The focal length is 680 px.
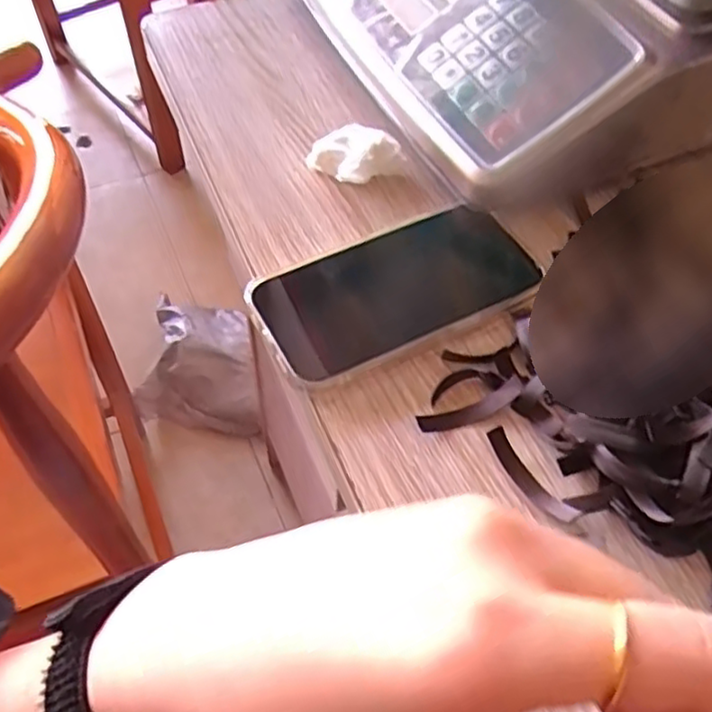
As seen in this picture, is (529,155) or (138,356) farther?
(138,356)

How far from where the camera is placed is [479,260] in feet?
1.400

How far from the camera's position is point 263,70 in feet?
1.595

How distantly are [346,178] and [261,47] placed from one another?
16.1 centimetres

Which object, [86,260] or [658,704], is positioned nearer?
[658,704]

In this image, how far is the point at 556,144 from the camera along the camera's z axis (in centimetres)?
37.0

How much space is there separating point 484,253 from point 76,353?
1.671 feet

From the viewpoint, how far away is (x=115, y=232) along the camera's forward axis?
4.383 ft

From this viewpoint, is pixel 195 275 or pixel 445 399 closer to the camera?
pixel 445 399

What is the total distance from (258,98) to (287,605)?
39.6 centimetres

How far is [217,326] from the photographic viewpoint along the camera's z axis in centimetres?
117.4

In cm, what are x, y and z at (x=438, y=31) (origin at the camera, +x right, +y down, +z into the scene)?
(5.1, -20.0, 41.9)

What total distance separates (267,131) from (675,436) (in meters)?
0.306

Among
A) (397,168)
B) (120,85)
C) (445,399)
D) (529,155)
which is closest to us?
(445,399)

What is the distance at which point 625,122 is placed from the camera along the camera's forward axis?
0.370m

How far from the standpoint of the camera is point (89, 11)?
1.619m

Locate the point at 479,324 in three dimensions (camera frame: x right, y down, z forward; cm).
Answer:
(6.3, -1.6, 35.0)

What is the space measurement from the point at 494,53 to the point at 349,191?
0.381ft

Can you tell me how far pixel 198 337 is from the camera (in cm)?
115.5

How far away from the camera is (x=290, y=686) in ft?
0.448

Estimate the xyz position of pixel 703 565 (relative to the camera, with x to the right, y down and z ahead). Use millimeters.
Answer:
(148, 89, 291)

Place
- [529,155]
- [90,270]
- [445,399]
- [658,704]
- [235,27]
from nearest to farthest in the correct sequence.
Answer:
1. [658,704]
2. [445,399]
3. [529,155]
4. [235,27]
5. [90,270]

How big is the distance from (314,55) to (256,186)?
0.131 metres
